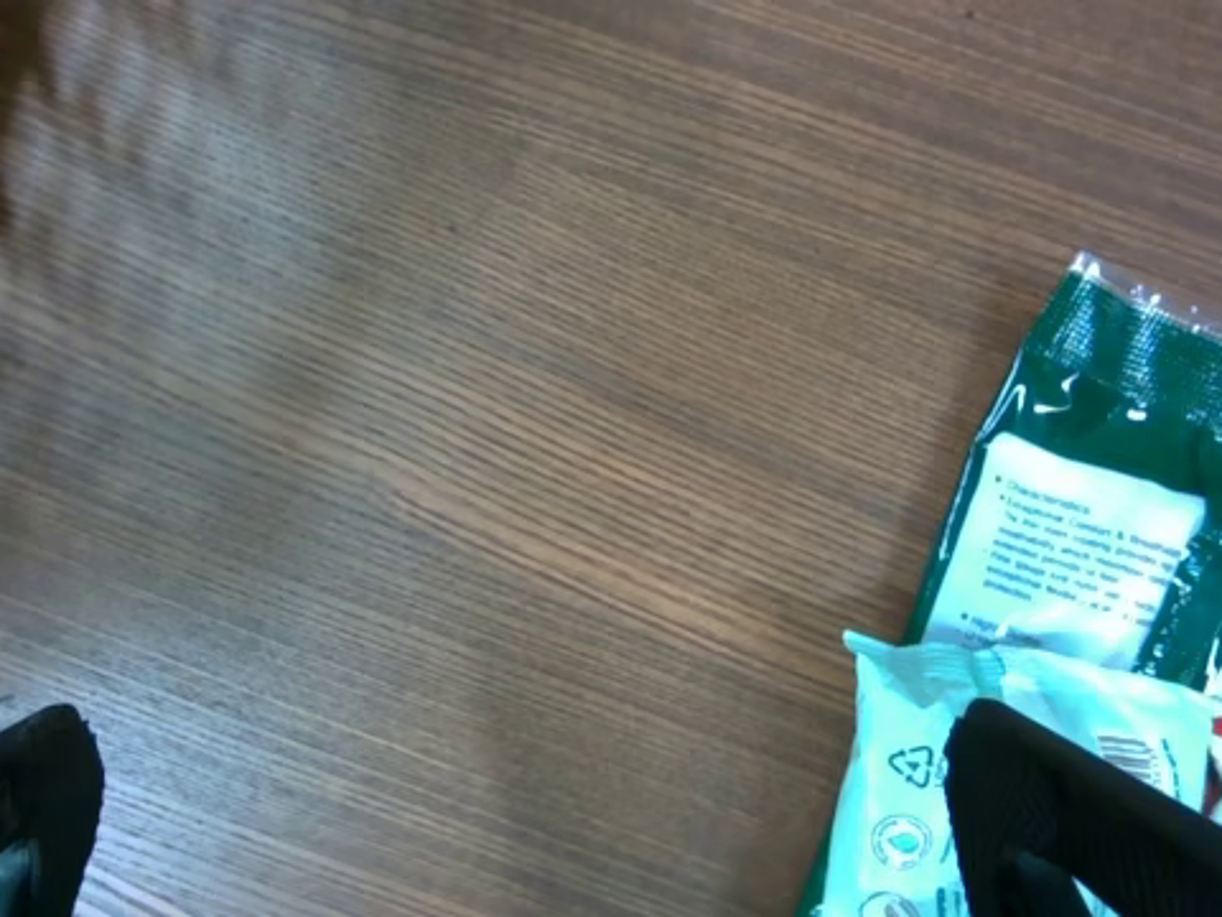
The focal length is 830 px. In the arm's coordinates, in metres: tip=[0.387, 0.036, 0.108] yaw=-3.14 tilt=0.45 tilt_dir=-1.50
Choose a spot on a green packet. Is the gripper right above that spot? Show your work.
Green packet: at (1141, 531)
Where the gripper would land: (542, 589)
Error right in the picture ≈ 0.146 m
Error up in the picture ≈ 0.018 m
Picture right, in the arm's axes = (cos(yaw), sin(yaw)) = (cos(-3.14), sin(-3.14)) = (-1.000, -0.002)
Picture up, in the arm's axes = (-sin(yaw), cos(yaw)) = (0.002, -1.000)
Move = error right × picture right + error up × picture up = 0.146 × (-1.000, -0.002) + 0.018 × (0.002, -1.000) = (-0.146, -0.018) m
Target = tip + move = (0.387, 0.036) + (-0.146, -0.018) = (0.241, 0.018) m
Distance to move = √((-0.146)² + (-0.018)²) = 0.147 m
Lined up (within 0.02 m)? 0.147 ≥ 0.02, so no
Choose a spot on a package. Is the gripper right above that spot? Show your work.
Package: at (1134, 717)
Where the gripper would land: (542, 589)
Error right in the picture ≈ 0.134 m
Error up in the picture ≈ -0.023 m
Picture right, in the arm's axes = (cos(yaw), sin(yaw)) = (cos(-3.14), sin(-3.14)) = (-1.000, -0.002)
Picture up, in the arm's axes = (-sin(yaw), cos(yaw)) = (0.002, -1.000)
Move = error right × picture right + error up × picture up = 0.134 × (-1.000, -0.002) + (-0.023) × (0.002, -1.000) = (-0.134, 0.023) m
Target = tip + move = (0.387, 0.036) + (-0.134, 0.023) = (0.253, 0.059) m
Distance to move = √((-0.134)² + 0.023²) = 0.136 m
Lined up (within 0.02 m)? 0.136 ≥ 0.02, so no
